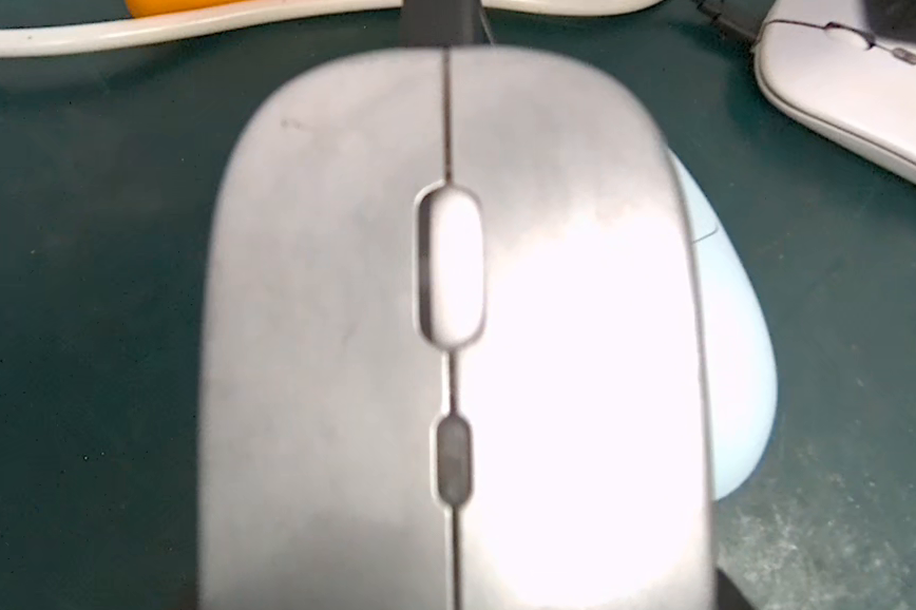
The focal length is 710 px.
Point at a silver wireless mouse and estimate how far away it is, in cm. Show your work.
Position in the image: (455, 478)
Endpoints: (201, 452), (706, 452)
Size in the image = 706 - 201 = 505 px
Actual size ≈ 5.3 cm
Depth = focal length · actual size / size in the image = 710 · 5.3 / 505 = 7.5 cm
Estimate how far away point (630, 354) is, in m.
0.075
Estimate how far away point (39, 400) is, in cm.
18.5
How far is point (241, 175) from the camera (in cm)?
7.9
